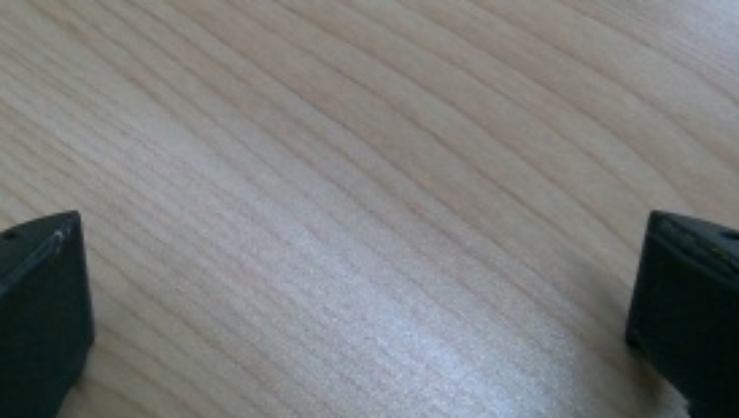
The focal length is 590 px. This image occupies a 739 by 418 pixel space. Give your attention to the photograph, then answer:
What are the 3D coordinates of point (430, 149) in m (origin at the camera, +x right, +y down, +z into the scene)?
(0.012, -0.012, 0.117)

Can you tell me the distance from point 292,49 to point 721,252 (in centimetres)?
8.7

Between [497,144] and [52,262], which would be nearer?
[52,262]

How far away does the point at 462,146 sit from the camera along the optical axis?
11.8 cm

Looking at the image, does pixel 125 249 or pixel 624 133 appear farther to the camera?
pixel 624 133

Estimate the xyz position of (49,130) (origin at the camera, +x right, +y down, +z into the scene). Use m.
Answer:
(-0.065, -0.016, 0.112)

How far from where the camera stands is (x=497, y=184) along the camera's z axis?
115mm

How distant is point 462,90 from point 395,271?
0.142 ft

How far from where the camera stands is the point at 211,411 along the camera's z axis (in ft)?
0.301

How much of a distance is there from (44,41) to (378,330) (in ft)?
0.313

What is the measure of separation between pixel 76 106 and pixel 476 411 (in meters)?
0.096

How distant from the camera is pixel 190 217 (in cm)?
10.6

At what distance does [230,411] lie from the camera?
92 mm

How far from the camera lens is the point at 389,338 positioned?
0.100 metres

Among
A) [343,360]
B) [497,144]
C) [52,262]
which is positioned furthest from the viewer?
[497,144]

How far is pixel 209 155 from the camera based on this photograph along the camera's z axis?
11.2 centimetres

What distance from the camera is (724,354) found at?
7.2cm

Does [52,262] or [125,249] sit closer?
[52,262]

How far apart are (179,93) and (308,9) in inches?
1.41

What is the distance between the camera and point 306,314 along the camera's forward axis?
10.0cm

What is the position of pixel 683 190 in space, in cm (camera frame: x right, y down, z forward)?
(5.9, -0.4, 11.8)

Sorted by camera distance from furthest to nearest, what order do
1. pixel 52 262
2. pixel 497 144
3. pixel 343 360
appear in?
pixel 497 144 > pixel 343 360 > pixel 52 262

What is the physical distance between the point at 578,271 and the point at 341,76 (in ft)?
0.196
